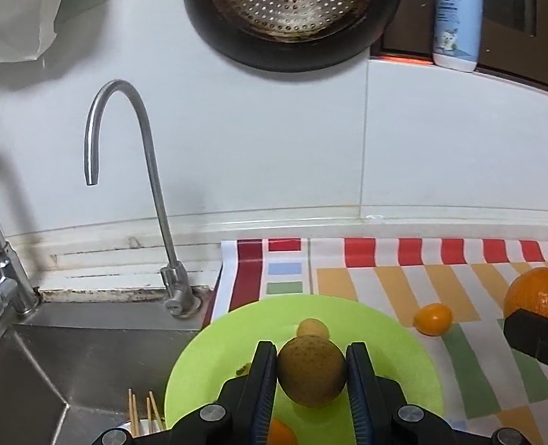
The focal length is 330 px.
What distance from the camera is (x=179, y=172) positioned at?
40.2 cm

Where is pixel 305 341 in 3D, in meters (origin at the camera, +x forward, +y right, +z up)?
(0.111, 0.011, -0.042)

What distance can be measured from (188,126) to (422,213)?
0.321 meters

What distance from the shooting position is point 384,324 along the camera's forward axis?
0.927 ft

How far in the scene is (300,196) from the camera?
414mm

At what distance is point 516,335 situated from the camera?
0.111m

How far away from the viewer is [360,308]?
0.303m

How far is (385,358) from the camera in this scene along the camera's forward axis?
0.838 feet

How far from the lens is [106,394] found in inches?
10.63

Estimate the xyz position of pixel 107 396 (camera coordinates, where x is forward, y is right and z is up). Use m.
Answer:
(0.268, -0.173, -0.166)

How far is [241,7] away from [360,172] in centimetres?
24.0

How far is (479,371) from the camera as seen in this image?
237 mm

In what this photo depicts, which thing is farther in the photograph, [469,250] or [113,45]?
[469,250]

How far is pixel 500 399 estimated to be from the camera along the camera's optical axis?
20.5cm

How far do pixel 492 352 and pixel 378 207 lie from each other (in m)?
0.232

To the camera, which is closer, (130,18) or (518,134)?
(130,18)

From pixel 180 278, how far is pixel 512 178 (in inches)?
18.28

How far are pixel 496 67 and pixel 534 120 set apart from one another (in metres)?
0.100

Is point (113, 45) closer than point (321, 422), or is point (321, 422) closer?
point (321, 422)

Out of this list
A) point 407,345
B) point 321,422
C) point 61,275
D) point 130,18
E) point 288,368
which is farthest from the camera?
point 61,275

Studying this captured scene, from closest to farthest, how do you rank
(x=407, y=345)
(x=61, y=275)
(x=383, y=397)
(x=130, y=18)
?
(x=383, y=397)
(x=407, y=345)
(x=130, y=18)
(x=61, y=275)

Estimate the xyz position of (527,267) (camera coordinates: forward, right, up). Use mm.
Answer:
(371, 364, -53)

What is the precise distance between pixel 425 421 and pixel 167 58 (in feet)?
1.299
